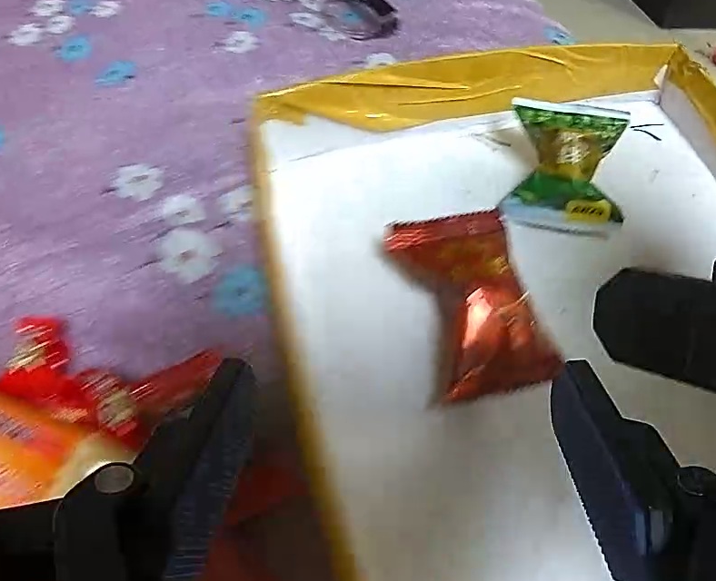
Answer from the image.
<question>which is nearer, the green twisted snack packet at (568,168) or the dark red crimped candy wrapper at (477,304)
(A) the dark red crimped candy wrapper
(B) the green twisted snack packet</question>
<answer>(A) the dark red crimped candy wrapper</answer>
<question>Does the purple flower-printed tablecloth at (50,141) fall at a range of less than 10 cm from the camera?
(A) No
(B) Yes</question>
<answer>(A) No</answer>
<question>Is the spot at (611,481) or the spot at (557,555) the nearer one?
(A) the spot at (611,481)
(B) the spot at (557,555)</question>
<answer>(A) the spot at (611,481)</answer>
